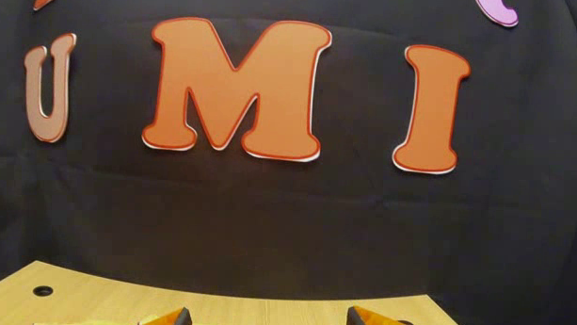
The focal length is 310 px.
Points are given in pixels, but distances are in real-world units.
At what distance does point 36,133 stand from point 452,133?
954 millimetres

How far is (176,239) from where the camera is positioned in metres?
0.601

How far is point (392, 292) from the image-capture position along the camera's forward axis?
25.66 inches

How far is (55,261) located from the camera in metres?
0.598

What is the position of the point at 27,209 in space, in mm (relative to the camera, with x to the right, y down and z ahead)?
(-676, 128, 562)

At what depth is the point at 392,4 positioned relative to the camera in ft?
1.702

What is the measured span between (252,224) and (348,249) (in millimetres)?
216

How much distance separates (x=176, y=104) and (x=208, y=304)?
0.485 metres

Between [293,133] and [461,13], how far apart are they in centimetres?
50.6

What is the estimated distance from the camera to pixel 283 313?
22.53 inches

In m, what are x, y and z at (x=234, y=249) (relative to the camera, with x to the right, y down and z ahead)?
(-0.112, 0.208, 0.609)

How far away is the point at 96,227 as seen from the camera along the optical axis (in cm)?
59.0

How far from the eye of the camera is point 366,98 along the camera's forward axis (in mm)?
555

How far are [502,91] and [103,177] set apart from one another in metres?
0.927

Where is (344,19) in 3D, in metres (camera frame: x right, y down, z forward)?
(0.115, -0.317, 0.525)

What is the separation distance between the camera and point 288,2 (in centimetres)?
51.6

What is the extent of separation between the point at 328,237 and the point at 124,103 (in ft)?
1.744

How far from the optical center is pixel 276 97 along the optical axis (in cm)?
54.7
